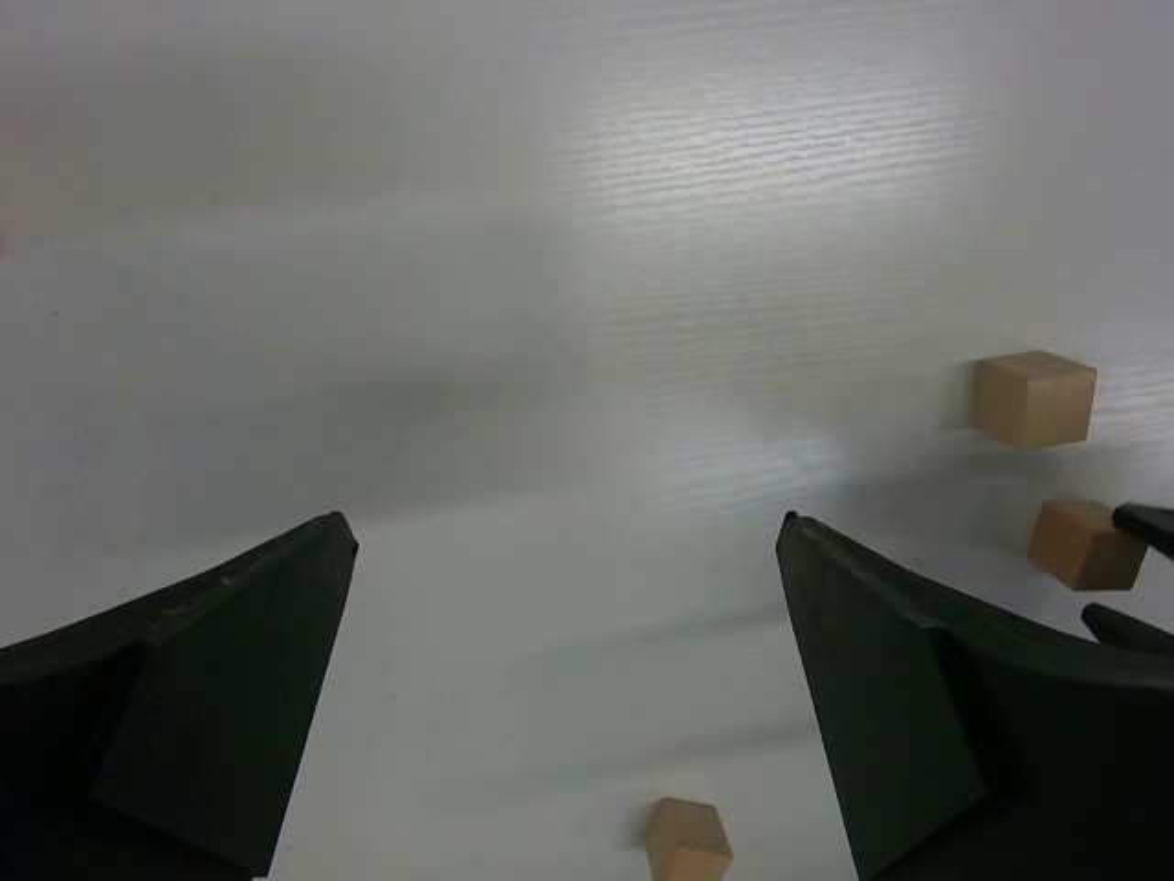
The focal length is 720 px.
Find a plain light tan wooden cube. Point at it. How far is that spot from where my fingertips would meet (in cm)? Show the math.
Where the fingertips would meet: at (561, 531), depth ≈ 14.9 cm
Plain light tan wooden cube: at (686, 845), depth ≈ 33.5 cm
Ahead = object depth − fingertip depth = 33.5 − 14.9 = 18.6 cm
Right of the fingertips ≈ 5.1 cm
Down from the fingertips ≈ 17.1 cm
Straight-line distance = √(ahead² + right² + down²) = √(18.6² + 5.1² + 17.1²) = 25.8 cm
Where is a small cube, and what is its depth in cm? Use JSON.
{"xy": [1033, 393], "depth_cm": 26.9}
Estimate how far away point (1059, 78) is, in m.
0.26
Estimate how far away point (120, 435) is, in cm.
25.5
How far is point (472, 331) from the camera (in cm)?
25.9
